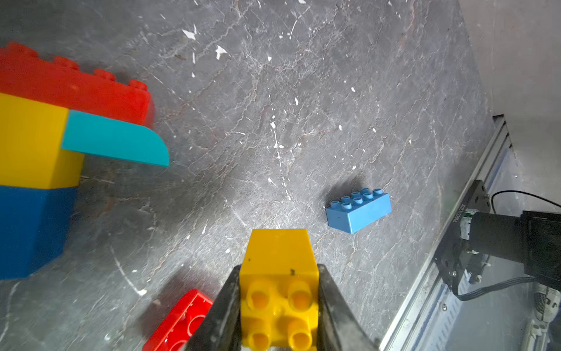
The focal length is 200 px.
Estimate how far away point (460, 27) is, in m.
0.382
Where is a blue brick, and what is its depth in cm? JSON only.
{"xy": [359, 208], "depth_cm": 19.0}
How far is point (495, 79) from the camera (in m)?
0.442
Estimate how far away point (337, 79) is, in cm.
22.6
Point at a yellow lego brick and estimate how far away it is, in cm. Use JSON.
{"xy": [279, 274], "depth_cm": 7.0}
